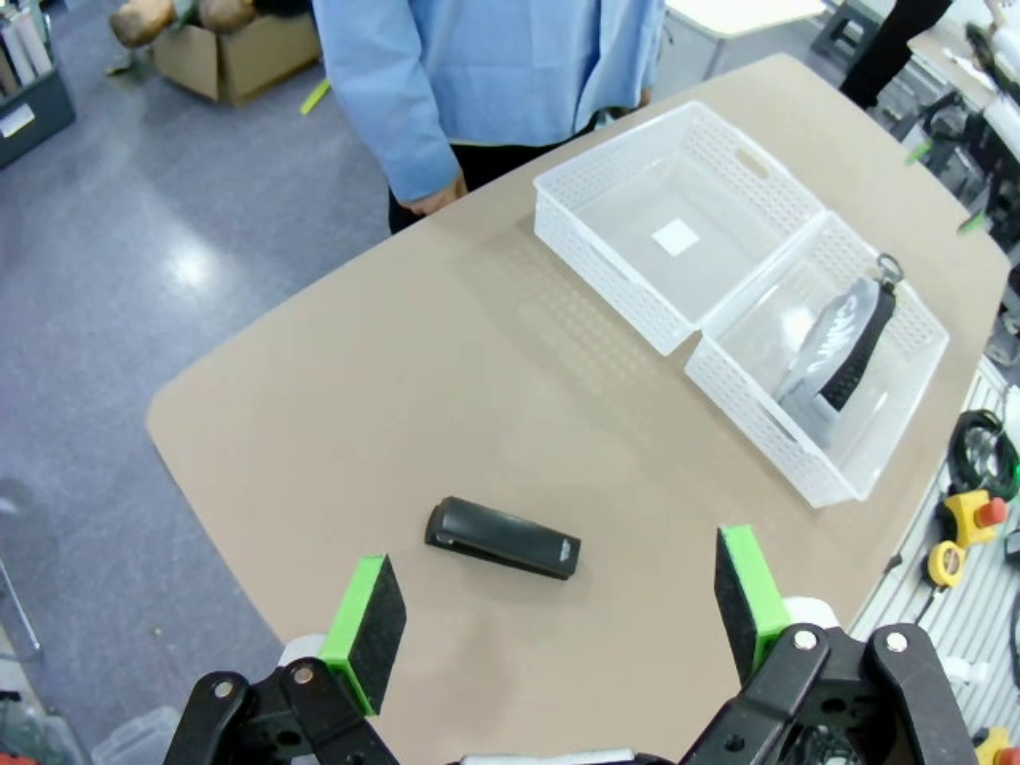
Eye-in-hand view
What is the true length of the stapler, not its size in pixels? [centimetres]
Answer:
around 12 cm
